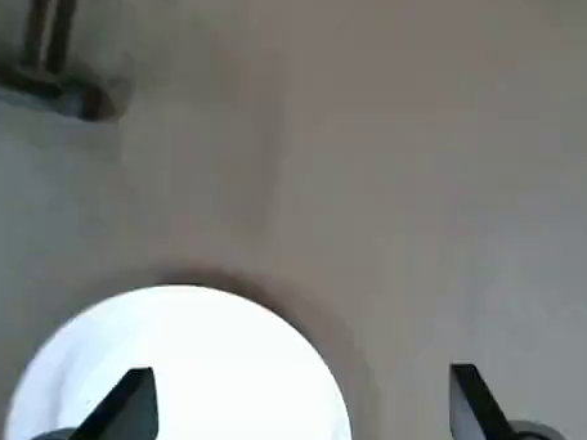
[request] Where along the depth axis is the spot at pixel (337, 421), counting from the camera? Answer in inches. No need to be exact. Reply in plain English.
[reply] The spot at pixel (337, 421) lies at roughly 12 inches from the camera.
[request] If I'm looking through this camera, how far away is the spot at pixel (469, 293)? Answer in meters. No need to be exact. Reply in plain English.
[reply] The spot at pixel (469, 293) appears at a camera distance of 0.28 meters.
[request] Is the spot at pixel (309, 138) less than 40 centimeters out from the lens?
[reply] Yep
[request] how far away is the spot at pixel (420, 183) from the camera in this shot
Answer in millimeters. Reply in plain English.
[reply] In this image, the depth of the spot at pixel (420, 183) is roughly 277 millimeters.
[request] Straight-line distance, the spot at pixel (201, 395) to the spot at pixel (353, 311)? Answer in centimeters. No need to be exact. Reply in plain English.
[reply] A string stretched from the spot at pixel (201, 395) to the spot at pixel (353, 311) would measure 10 centimeters.
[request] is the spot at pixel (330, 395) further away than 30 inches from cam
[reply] Nope
